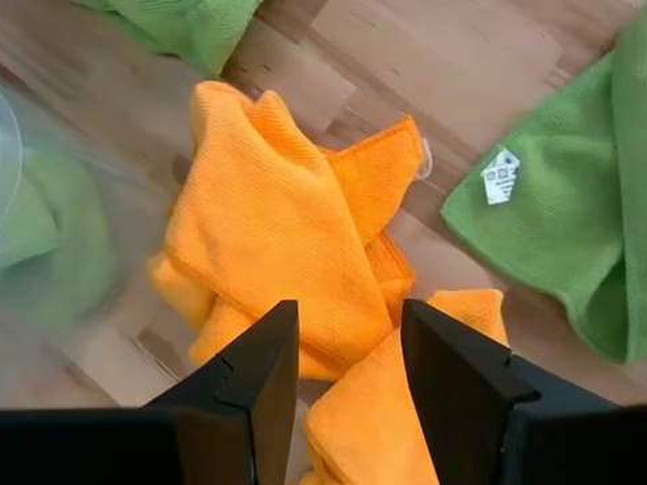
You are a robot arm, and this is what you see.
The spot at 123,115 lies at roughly 30.3 centimetres from the camera.
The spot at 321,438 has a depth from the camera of 21.7 centimetres.
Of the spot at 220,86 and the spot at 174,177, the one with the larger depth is the spot at 174,177.
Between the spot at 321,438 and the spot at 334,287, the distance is 7.6 centimetres.
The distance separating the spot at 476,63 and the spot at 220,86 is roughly 15.1 centimetres.
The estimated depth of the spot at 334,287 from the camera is 23.6 centimetres.
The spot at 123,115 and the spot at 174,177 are 6.0 centimetres apart.
